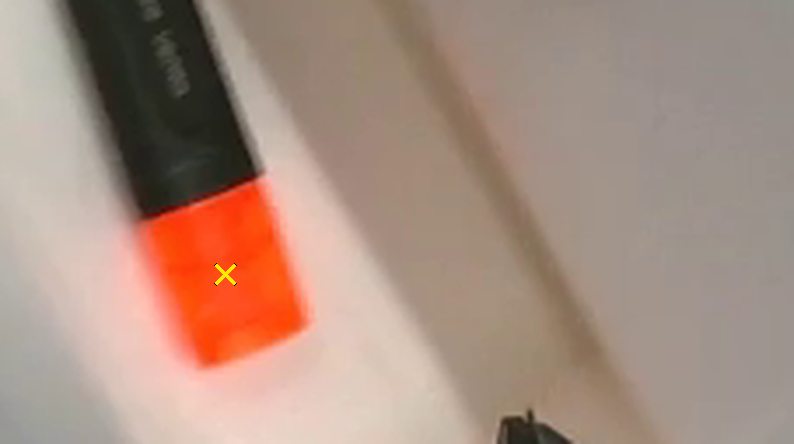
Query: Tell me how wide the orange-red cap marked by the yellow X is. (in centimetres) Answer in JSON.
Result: {"value_cm": 2.4}
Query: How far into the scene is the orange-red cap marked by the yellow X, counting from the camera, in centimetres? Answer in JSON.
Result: {"value_cm": 27.0}
